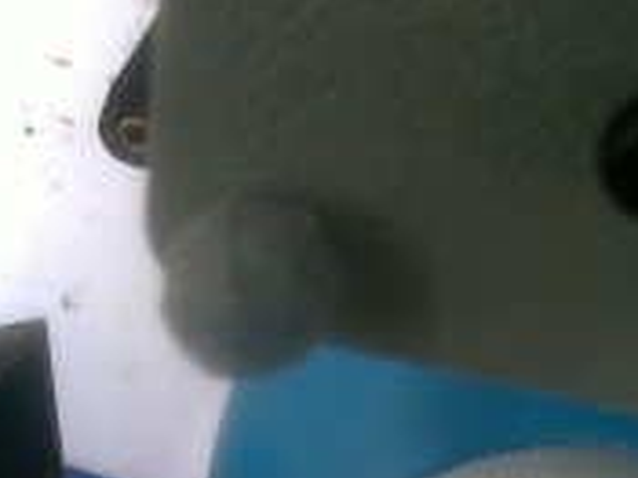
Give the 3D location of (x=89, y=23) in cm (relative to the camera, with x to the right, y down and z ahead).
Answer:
(-9.5, -8.8, 33.4)

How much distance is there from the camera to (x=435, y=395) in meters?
0.074

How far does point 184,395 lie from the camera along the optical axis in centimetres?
35.7

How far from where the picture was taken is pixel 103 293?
0.351 meters

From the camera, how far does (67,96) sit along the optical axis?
33.9 centimetres

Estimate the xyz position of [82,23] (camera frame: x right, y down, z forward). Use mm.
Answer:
(-98, -88, 334)

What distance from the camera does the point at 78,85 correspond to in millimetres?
338

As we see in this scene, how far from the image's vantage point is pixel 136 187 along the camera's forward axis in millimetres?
342

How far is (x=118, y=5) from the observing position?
0.332 m

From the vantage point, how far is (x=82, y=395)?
1.177 ft

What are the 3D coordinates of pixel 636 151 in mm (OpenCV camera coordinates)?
(18, -5, 45)

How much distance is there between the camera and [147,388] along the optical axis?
1.172 ft
